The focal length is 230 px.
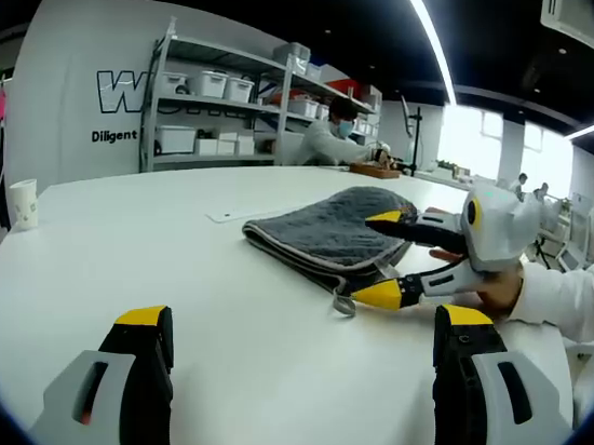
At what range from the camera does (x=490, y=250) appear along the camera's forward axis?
0.476 feet

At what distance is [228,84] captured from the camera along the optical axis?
190.3 centimetres

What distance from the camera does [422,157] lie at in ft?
17.96

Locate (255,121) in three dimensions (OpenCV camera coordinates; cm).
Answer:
(-59.3, -141.6, 297.1)

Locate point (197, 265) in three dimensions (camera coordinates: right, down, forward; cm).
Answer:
(-11.9, 5.2, 25.3)

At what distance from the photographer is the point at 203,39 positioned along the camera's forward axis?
1.93 metres

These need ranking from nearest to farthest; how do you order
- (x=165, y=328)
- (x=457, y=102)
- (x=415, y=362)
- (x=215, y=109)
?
(x=165, y=328) < (x=415, y=362) < (x=215, y=109) < (x=457, y=102)

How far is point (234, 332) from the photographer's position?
16.9 centimetres

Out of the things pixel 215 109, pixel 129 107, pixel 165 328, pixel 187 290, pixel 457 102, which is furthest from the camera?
pixel 457 102

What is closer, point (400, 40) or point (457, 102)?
point (400, 40)

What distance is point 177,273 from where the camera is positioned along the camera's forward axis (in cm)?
22.9

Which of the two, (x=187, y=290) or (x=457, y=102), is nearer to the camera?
(x=187, y=290)

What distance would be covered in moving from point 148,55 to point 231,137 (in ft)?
4.77

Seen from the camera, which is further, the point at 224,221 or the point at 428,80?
the point at 428,80

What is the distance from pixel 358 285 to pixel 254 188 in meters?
0.50

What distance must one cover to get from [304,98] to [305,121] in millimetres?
431

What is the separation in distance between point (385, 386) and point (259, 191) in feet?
1.92

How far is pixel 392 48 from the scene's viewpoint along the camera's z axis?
9.271 ft

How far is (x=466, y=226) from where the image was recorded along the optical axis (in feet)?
0.63

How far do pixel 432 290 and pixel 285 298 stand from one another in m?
0.14

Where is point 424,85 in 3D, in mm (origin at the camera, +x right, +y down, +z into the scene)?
(3047, -3190, 4083)

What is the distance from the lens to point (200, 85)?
166.9 centimetres

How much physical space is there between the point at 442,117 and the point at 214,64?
235.32 inches
